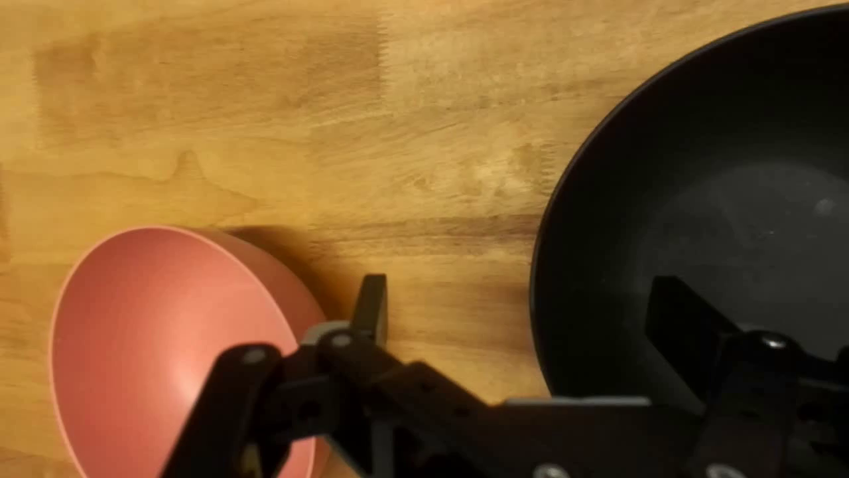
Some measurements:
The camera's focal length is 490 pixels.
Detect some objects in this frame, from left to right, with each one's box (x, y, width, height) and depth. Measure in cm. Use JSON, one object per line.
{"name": "pink bowl", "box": [49, 226, 278, 252], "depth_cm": 29.6}
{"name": "black bowl", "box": [531, 6, 318, 403], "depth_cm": 20.0}

